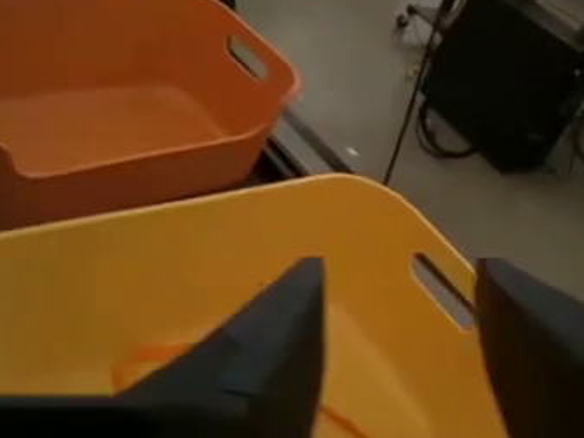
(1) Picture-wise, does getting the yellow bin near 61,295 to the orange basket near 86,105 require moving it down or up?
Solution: Up
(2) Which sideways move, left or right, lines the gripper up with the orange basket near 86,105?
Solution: Left
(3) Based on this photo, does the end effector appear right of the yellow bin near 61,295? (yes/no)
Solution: Yes
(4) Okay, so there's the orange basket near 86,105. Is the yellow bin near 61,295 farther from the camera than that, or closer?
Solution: Closer
